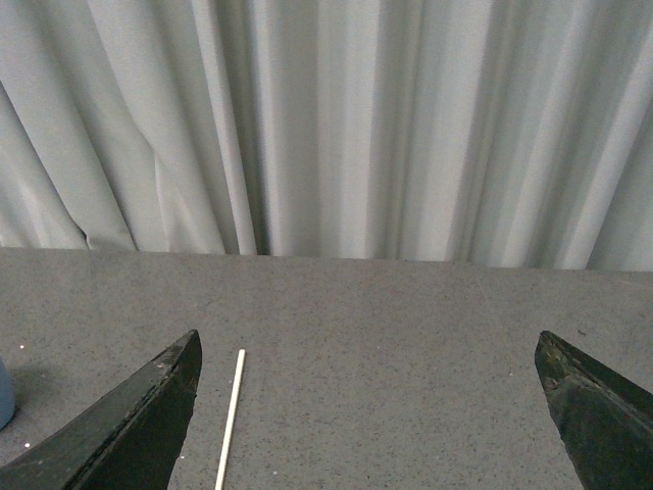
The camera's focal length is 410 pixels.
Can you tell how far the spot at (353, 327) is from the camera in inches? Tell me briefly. 20.8 inches or so.
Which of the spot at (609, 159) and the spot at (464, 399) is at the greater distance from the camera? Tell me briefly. The spot at (609, 159) is the more distant one.
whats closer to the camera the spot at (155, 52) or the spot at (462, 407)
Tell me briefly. The spot at (462, 407), I think.
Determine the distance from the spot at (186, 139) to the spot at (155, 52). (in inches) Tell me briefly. About 4.6 inches apart.
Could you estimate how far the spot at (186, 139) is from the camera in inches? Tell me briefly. It's about 22.7 inches away.
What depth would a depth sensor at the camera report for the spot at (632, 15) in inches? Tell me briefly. Close to 19.5 inches.
